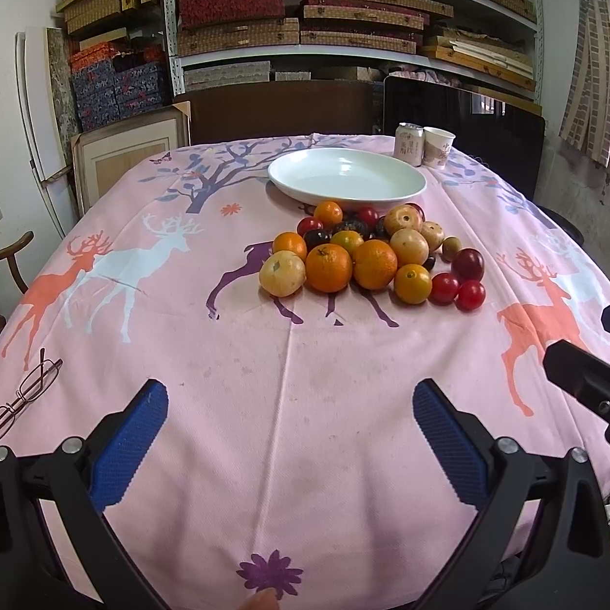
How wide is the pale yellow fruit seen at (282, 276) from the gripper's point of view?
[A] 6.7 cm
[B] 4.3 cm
B
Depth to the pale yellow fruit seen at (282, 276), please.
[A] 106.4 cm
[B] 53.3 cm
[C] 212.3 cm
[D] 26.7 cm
D
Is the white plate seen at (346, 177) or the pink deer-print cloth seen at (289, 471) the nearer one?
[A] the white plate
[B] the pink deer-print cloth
B
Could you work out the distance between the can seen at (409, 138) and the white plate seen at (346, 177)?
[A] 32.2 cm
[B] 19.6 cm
B
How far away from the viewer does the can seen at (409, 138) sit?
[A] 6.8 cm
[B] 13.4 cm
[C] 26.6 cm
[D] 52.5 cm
D
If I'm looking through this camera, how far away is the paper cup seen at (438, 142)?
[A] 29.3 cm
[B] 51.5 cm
B
